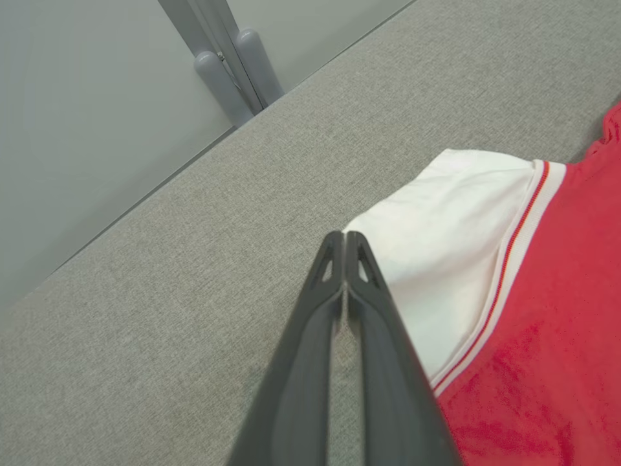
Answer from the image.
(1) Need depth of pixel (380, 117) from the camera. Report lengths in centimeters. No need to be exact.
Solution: 24
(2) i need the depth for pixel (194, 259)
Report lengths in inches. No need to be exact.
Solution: 9
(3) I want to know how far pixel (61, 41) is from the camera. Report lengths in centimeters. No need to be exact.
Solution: 36
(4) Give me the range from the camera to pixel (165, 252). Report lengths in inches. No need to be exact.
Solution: 9
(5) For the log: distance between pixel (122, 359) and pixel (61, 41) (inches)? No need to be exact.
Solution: 15
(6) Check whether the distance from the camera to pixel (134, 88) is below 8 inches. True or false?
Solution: false
